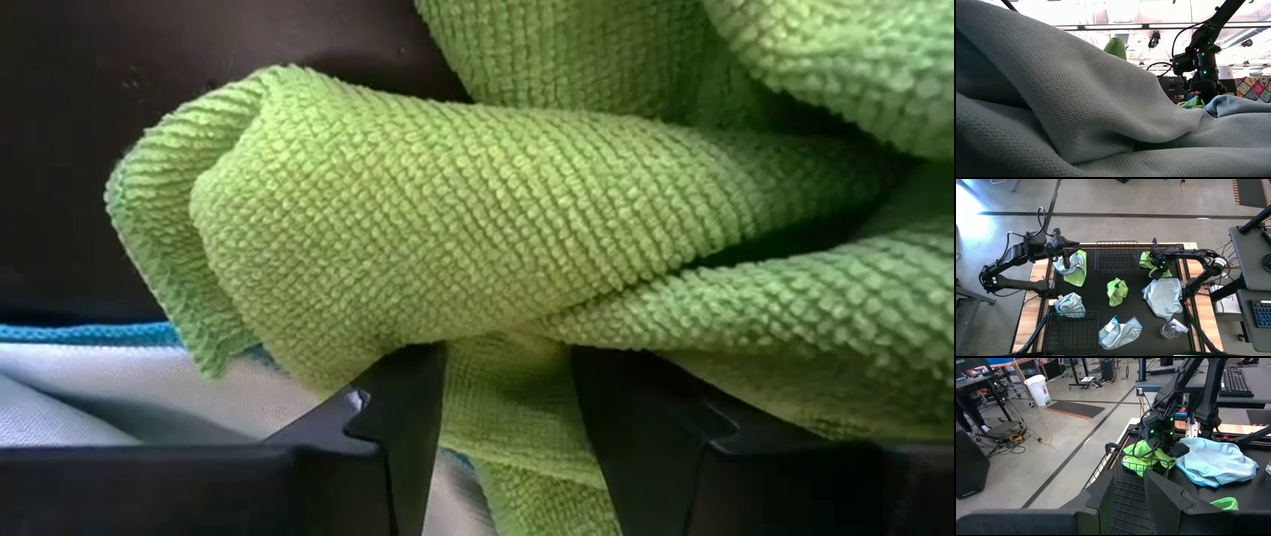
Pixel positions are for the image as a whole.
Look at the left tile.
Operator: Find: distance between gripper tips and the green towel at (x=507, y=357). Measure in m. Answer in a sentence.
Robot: The green towel at (x=507, y=357) lies roughly 0.013 m from the fingertips.
